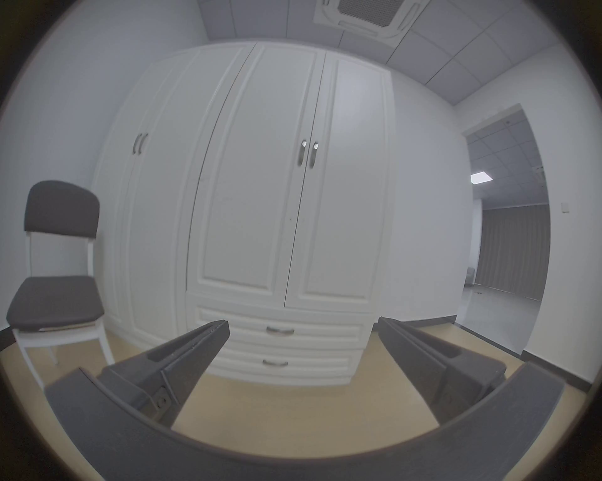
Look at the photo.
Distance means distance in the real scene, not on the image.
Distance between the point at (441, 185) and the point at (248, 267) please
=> about 189.9 centimetres
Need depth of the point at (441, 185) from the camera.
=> about 128.6 centimetres
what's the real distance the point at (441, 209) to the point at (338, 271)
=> about 149.8 centimetres
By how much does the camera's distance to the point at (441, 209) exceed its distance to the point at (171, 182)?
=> about 76.9 centimetres
